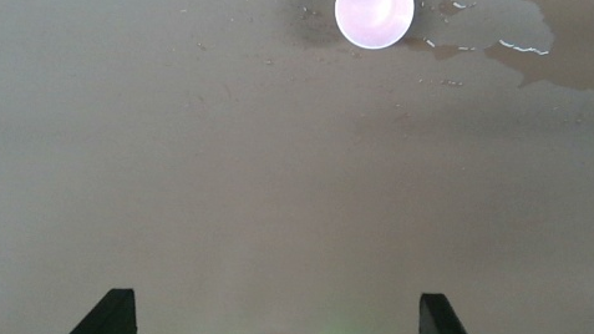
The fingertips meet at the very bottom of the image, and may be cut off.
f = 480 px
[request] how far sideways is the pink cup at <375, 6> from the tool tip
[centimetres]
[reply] 7.9 cm right
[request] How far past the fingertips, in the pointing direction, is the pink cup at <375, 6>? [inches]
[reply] 13.9 in
